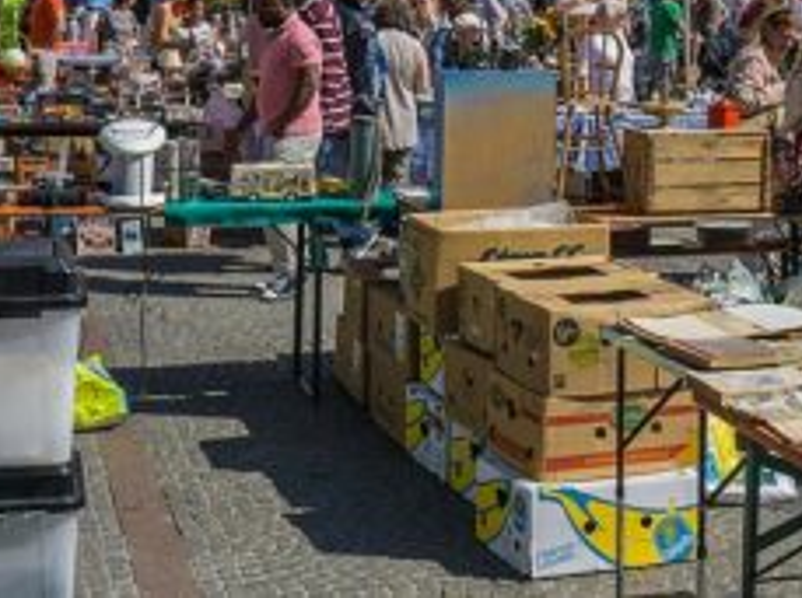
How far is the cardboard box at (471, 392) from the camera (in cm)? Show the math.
Endpoints: (467, 345), (467, 428)
Actual size ≈ 30.6 cm
Size in pixels = 428 - 345 = 83 px
Focal length ≈ 1960 px
Distance = focal length · actual size / size in pixels = 1960 · 30.6 / 83 = 722.6 cm
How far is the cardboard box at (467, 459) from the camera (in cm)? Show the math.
Endpoints: (467, 426), (461, 496)
Actual size ≈ 26.5 cm
Size in pixels = √((467 - 461)² + (496 - 426)²) = 70 px
Distance = focal length · actual size / size in pixels = 1960 · 26.5 / 70 = 742.0 cm
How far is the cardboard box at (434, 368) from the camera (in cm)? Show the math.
Endpoints: (433, 333), (433, 393)
Actual size ≈ 24.2 cm
Size in pixels = 393 - 333 = 60 px
Distance = focal length · actual size / size in pixels = 1960 · 24.2 / 60 = 790.5 cm
